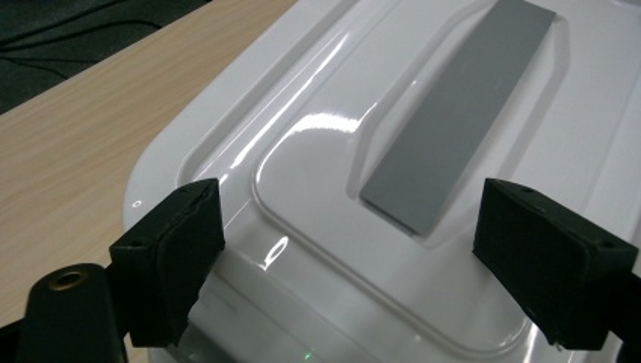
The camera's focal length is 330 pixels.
The camera's distance to the grey handle at (454, 129) comes out to 13.1 centimetres.
The image puts the glossy lid at (318, 250) at a depth of 10.2 centimetres.
Comparing pixel (569, 64) and pixel (579, 273), the smaller distance from the camera belongs to pixel (579, 273).
The depth of pixel (118, 74) minus the depth of pixel (313, 195) comes out to 19.1 centimetres.
Along the optical axis, pixel (105, 46) lies beyond pixel (443, 133) by 105.0 centimetres.
The distance between the lens and pixel (226, 124) is 12.2 centimetres.
